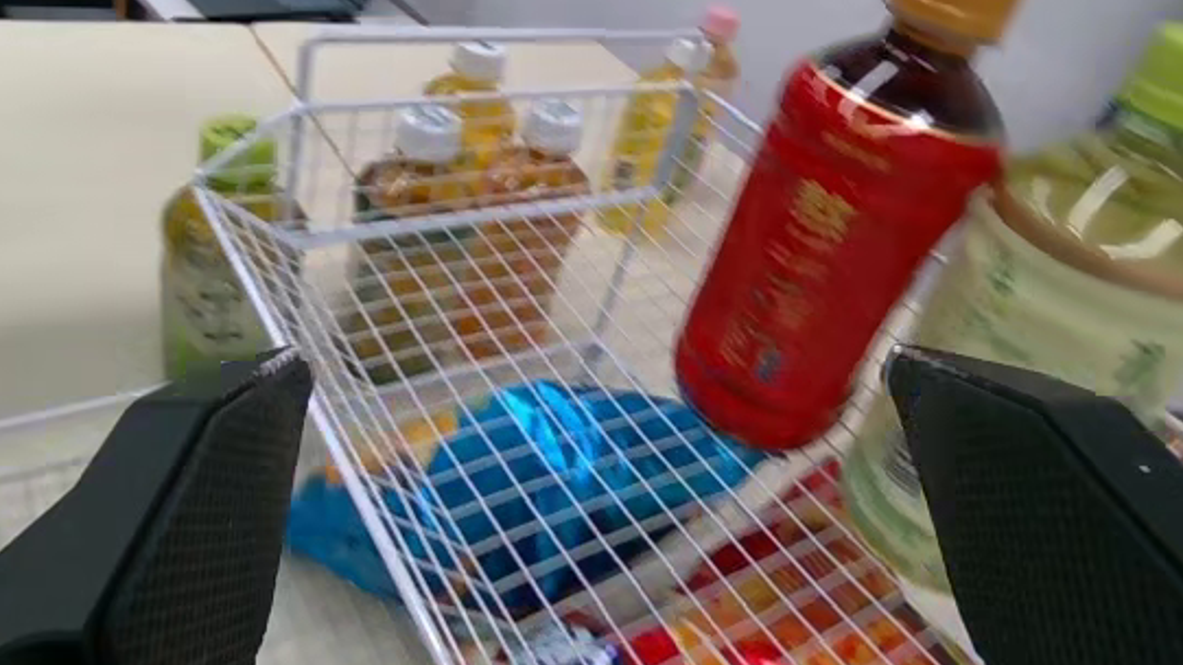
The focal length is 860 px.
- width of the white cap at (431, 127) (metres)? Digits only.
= 0.028
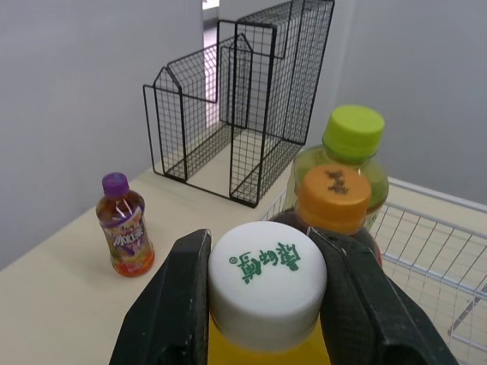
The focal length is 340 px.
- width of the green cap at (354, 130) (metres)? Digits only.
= 0.029
